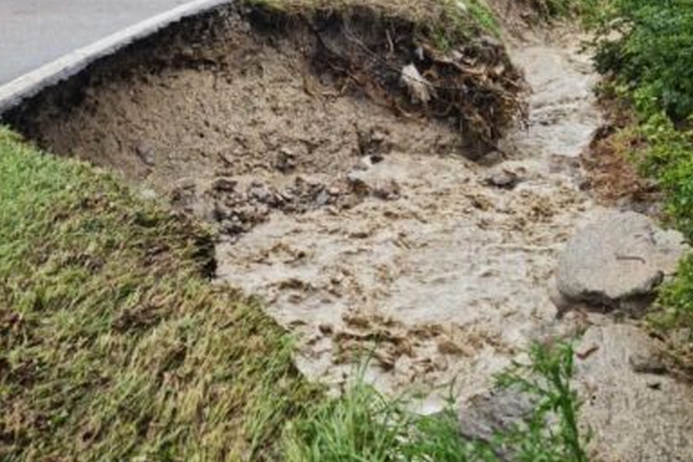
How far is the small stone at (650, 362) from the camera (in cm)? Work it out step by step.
Edges: (628, 364), (667, 365)
Actual span ~ 16.0 cm
Apparent span = sqrt((667 - 628)**2 + (365 - 364)**2) = 39 px
Focal length ~ 820 px
Distance from the camera = focal length * actual span / apparent span = 820 * 16.0 / 39 = 336.4 cm
